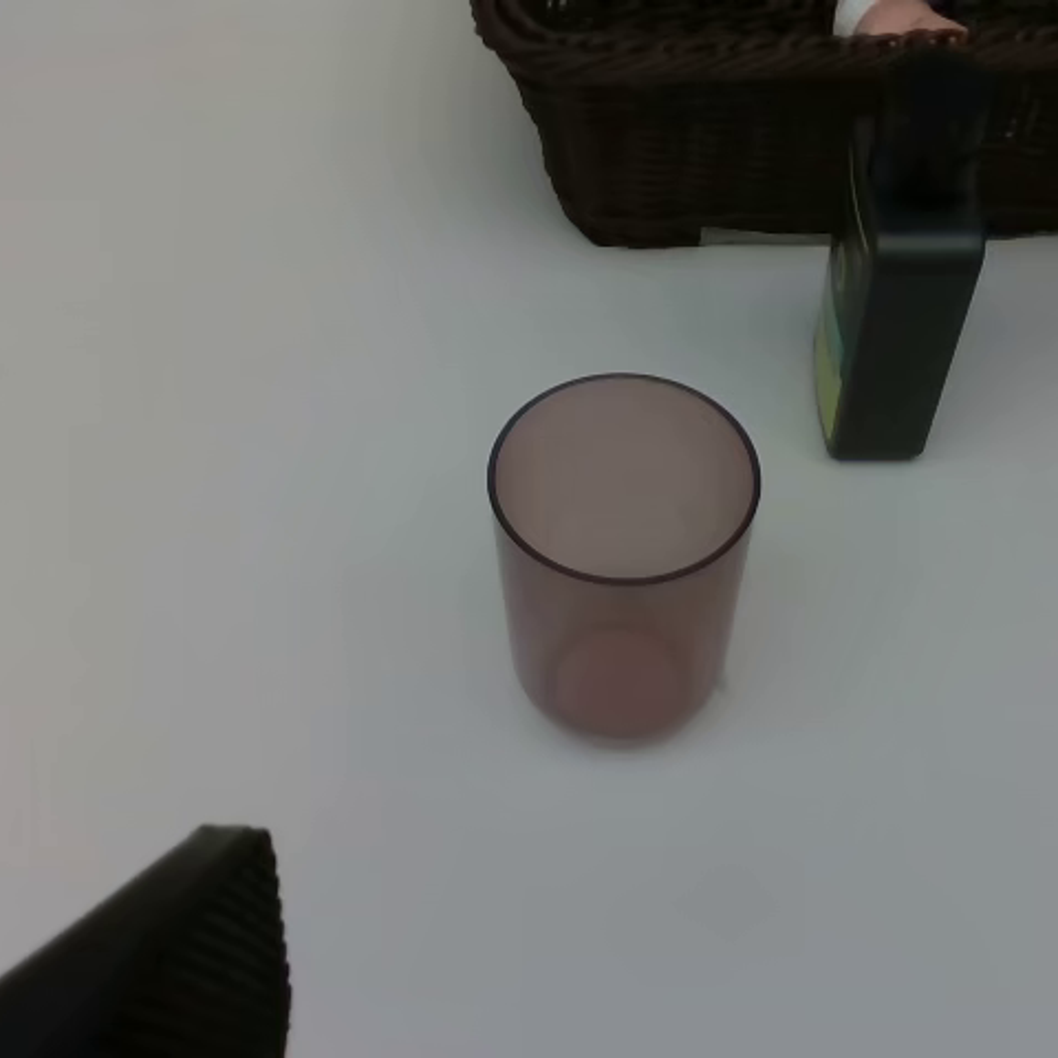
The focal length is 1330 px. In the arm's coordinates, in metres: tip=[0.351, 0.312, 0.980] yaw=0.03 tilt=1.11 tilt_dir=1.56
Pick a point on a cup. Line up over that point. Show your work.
Cup: pixel (622, 554)
Where the gripper would land: below the picture
Error right in the picture ≈ -0.002 m
Error up in the picture ≈ 0.204 m
Picture right, in the arm's axes = (cos(yaw), sin(yaw)) = (cos(0.03), sin(0.03)) = (1.000, 0.030)
Picture up, in the arm's axes = (-sin(yaw), cos(yaw)) = (-0.030, 1.000)
Move = error right * picture right + error up * picture up = -0.002 * (1.000, 0.030) + 0.204 * (-0.030, 1.000) = (-0.008, 0.204) m
Goal = tip + move = (0.351, 0.312) + (-0.008, 0.204) = (0.343, 0.516) m
Distance to move = sqrt((-0.008)^2 + 0.204^2) = 0.204 m
Lined up to begin with (within 0.02 m)? 0.204 >= 0.02, so no
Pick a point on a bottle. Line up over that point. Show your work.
Bottle: pixel (904, 309)
Where the gripper would land: below the picture
Error right in the picture ≈ 0.080 m
Error up in the picture ≈ 0.258 m
Picture right, in the arm's axes = (cos(yaw), sin(yaw)) = (cos(0.03), sin(0.03)) = (1.000, 0.030)
Picture up, in the arm's axes = (-sin(yaw), cos(yaw)) = (-0.030, 1.000)
Move = error right * picture right + error up * picture up = 0.080 * (1.000, 0.030) + 0.258 * (-0.030, 1.000) = (0.072, 0.260) m
Goal = tip + move = (0.351, 0.312) + (0.072, 0.260) = (0.423, 0.572) m
Distance to move = sqrt(0.072^2 + 0.260^2) = 0.270 m
Lined up to begin with (within 0.02 m)? 0.270 >= 0.02, so no
